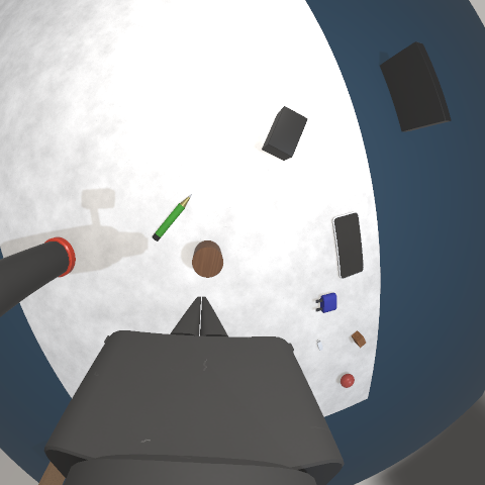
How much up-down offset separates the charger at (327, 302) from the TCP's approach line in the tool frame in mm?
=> Down: 157 millimeters.
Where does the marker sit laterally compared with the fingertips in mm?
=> Left: 64 millimeters.
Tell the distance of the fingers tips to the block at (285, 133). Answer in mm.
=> 350 millimeters.
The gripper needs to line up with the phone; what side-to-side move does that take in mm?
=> Right: 313 millimeters.
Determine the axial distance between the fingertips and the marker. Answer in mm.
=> 294 millimeters.
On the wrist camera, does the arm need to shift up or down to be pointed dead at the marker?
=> Up.
